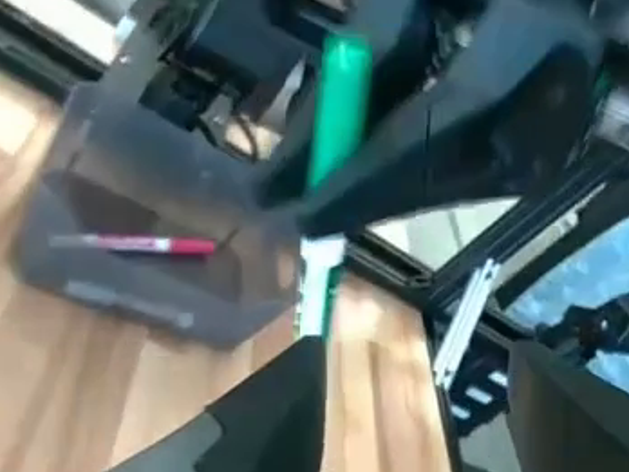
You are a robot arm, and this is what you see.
quick one: wrist camera frame, up or down for the fingers to point at the green marker located at (346, 71)
up
How far does the arm still need to advance before the fingertips are even with the red marker located at (201, 245)? Measure in cm. No need to be exact. Leave out the unit.
38
How far must I translate sideways so my jaws align with the green marker located at (346, 71)? Measure in cm. No need to be exact.
2 to the left
If the end effector travels 9 centimetres straight along where it's pointed, does it stop short of the green marker located at (346, 71)? (Y/N)
N
